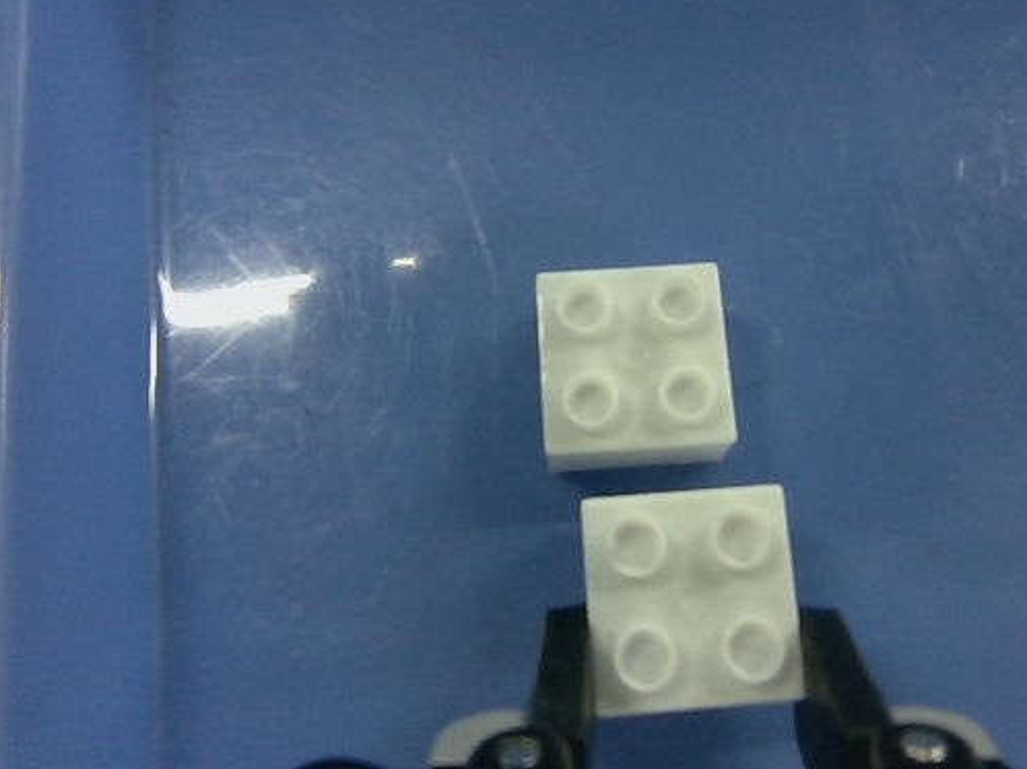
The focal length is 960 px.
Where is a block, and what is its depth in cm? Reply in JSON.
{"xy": [689, 570], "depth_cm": 14.7}
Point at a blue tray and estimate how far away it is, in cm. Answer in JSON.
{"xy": [300, 87], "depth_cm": 19.8}
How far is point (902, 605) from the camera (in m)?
0.172
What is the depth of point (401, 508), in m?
0.174
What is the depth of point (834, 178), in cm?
19.6
